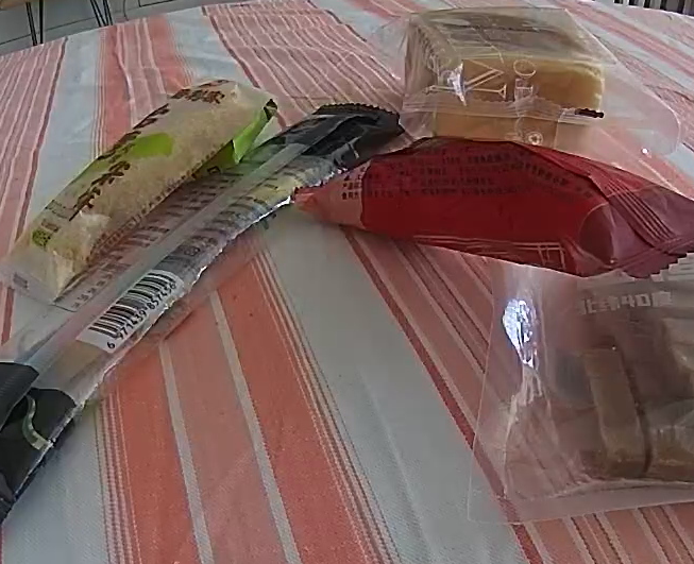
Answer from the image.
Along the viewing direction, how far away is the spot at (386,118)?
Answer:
265 millimetres or so.
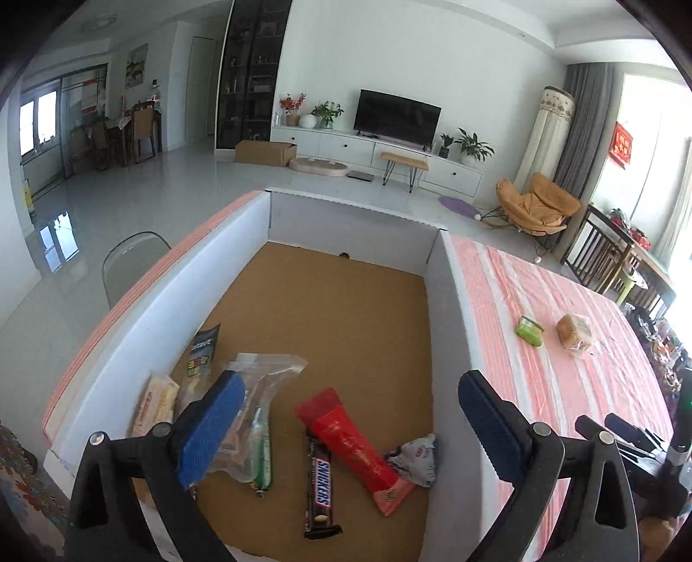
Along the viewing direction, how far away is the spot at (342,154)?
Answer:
2504 millimetres or so.
